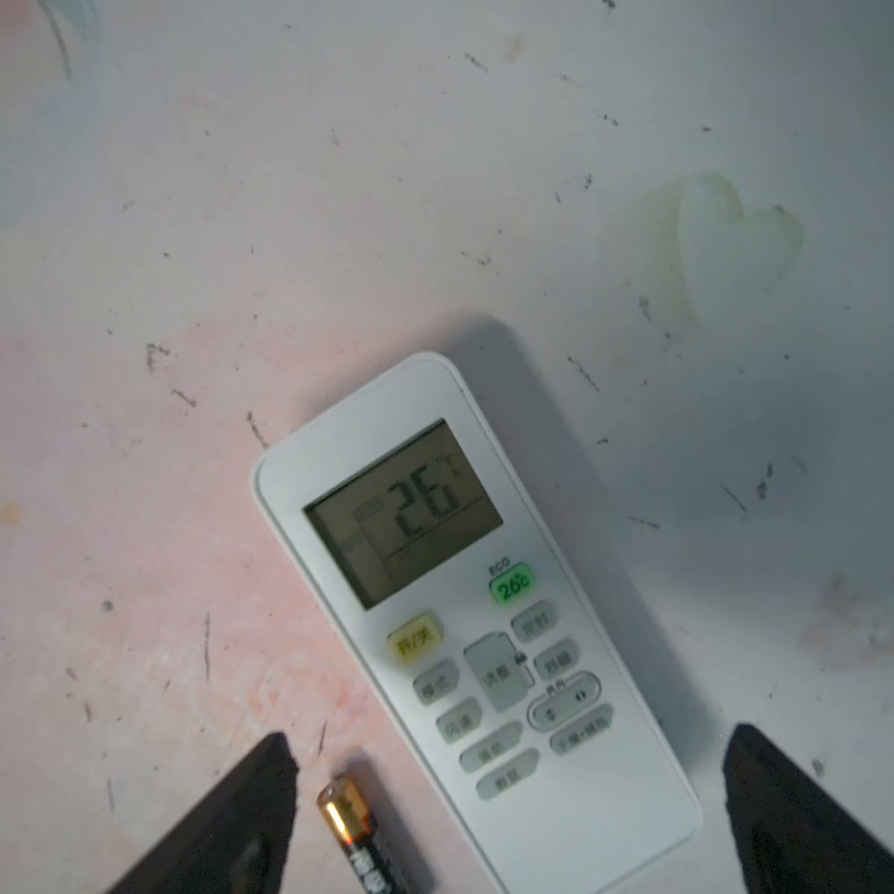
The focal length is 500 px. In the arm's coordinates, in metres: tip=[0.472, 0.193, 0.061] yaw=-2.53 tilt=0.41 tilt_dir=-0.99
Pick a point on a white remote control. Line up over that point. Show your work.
White remote control: at (407, 523)
Going straight down, the gripper lands at: (495, 691)
Error right in the picture ≈ -0.021 m
Error up in the picture ≈ 0.037 m
Picture right, in the arm's axes = (cos(yaw), sin(yaw)) = (cos(-2.53), sin(-2.53)) = (-0.819, -0.574)
Picture up, in the arm's axes = (-sin(yaw), cos(yaw)) = (0.574, -0.819)
Move = error right * picture right + error up * picture up = -0.021 * (-0.819, -0.574) + 0.037 * (0.574, -0.819) = (0.038, -0.018) m
Target = tip + move = (0.472, 0.193) + (0.038, -0.018) = (0.510, 0.175) m
Distance to move = sqrt(0.038^2 + (-0.018)^2) = 0.042 m
Lined up already (within 0.02 m)? 0.042 >= 0.02, so no
